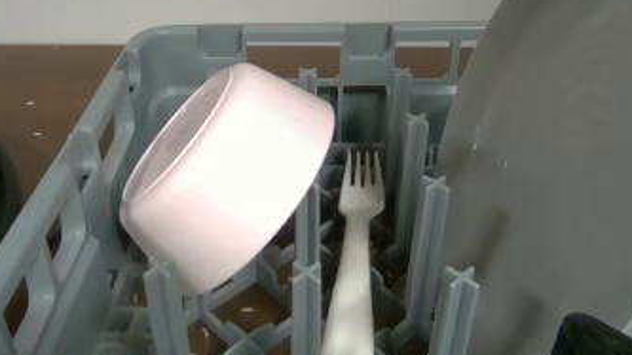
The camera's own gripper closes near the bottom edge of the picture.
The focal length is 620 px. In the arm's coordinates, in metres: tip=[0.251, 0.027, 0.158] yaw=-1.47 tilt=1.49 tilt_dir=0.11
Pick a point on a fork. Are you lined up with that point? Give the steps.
Fork: at (348, 352)
Going straight down, the gripper lands: below the picture
Error right in the picture: about 0.035 m
Error up in the picture: about 0.112 m
Picture right, in the arm's axes = (cos(yaw), sin(yaw)) = (cos(-1.47), sin(-1.47)) = (0.101, -0.995)
Picture up, in the arm's axes = (-sin(yaw), cos(yaw)) = (0.995, 0.101)
Move = error right * picture right + error up * picture up = 0.035 * (0.101, -0.995) + 0.112 * (0.995, 0.101) = (0.115, -0.024) m
New position = tip + move = (0.251, 0.027) + (0.115, -0.024) = (0.366, 0.003) m
Length of the move = sqrt(0.115^2 + (-0.024)^2) = 0.117 m
Lined up (within 0.02 m)? 0.117 >= 0.02, so no
